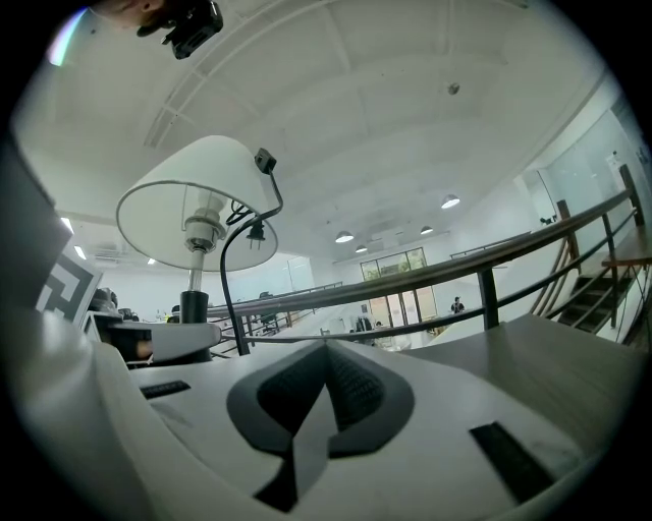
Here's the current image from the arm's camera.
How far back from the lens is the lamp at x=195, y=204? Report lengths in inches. approximately 7.2 inches
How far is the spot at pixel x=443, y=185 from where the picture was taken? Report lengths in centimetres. approximately 371.4 centimetres
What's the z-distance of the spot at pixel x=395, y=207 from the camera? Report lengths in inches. approximately 180.4 inches
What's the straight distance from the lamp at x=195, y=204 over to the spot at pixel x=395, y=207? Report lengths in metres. approximately 5.318 metres
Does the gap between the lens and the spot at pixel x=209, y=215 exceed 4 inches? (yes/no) yes
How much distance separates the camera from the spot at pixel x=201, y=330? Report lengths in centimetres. approximately 12.4 centimetres
